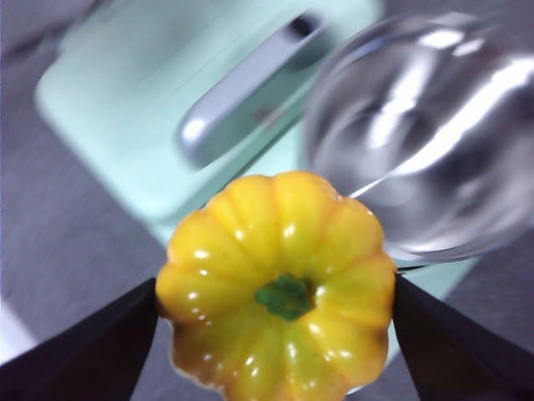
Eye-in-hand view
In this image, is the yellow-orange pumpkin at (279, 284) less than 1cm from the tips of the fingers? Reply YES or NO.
NO

